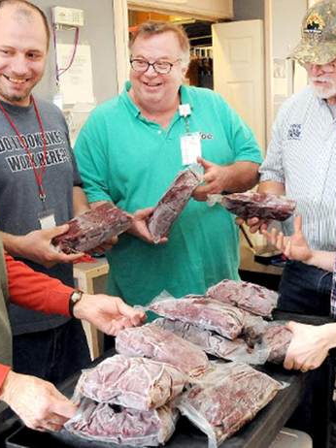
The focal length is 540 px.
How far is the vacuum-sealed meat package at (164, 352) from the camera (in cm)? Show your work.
Endpoints: (118, 333), (210, 364)
Real size: about 22.2 cm
Size in the image = sqrt((210 - 118)^2 + (364 - 333)^2) = 97 px
Depth = focal length * real size / size in the image = 540 * 22.2 / 97 = 123.6 cm
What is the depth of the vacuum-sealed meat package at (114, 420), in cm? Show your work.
Endpoints: (65, 423), (173, 433)
Real size: about 20.3 cm
Size in the image = sqrt((173 - 65)^2 + (433 - 423)^2) = 108 px
Depth = focal length * real size / size in the image = 540 * 20.3 / 108 = 101.5 cm
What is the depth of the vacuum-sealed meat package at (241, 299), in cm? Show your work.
Endpoints: (214, 284), (276, 307)
Real size: about 19.1 cm
Size in the image = sqrt((276 - 214)^2 + (307 - 284)^2) = 66 px
Depth = focal length * real size / size in the image = 540 * 19.1 / 66 = 156.3 cm
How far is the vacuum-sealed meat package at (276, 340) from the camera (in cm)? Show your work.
Endpoints: (276, 321), (276, 364)
Real size: about 10.6 cm
Size in the image = 364 - 321 = 43 px
Depth = focal length * real size / size in the image = 540 * 10.6 / 43 = 133.1 cm
